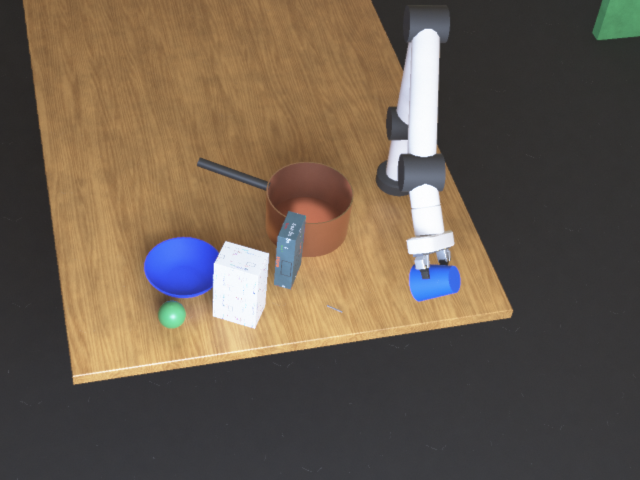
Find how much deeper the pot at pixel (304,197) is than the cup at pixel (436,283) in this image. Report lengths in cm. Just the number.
40
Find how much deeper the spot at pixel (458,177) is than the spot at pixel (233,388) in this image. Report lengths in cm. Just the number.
64
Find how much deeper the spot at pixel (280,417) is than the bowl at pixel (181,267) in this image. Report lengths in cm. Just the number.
52
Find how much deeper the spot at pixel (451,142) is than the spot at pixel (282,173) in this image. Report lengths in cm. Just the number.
123
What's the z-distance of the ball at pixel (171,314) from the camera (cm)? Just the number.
244
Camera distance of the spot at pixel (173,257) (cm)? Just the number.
260
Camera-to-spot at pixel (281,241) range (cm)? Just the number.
248
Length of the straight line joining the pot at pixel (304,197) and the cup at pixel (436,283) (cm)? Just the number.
52
